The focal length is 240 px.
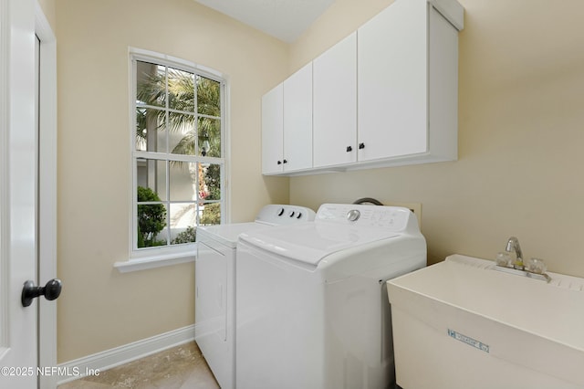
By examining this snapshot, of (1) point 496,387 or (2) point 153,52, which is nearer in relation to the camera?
(1) point 496,387

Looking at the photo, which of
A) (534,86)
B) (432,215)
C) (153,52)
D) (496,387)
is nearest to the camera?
(496,387)

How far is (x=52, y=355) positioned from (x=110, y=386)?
410 millimetres

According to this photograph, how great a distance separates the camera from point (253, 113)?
2414 mm

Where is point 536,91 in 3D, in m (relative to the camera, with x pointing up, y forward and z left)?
(0.46, 1.09, -1.09)

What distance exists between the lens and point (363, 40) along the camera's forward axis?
1.42 meters

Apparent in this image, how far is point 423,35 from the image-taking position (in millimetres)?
1139

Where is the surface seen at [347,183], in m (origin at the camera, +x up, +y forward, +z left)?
(0.09, 1.96, -0.44)

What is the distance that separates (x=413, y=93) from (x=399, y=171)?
1.84ft

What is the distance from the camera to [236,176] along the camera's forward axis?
2.32 meters

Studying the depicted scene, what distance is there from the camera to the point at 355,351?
3.12 ft

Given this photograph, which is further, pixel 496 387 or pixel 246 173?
pixel 246 173

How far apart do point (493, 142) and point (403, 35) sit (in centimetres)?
70

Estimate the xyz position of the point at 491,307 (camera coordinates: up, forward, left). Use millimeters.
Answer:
(-479, 1036, -848)

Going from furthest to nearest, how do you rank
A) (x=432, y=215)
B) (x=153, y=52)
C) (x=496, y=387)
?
1. (x=153, y=52)
2. (x=432, y=215)
3. (x=496, y=387)

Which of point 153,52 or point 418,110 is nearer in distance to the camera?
point 418,110

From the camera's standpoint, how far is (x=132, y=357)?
180cm

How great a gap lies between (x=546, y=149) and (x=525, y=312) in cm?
70

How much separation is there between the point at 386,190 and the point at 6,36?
5.78 feet

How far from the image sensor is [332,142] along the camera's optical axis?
164cm

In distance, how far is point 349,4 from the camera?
1.93m

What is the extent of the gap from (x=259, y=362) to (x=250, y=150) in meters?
1.77

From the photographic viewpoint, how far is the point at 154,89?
2018mm
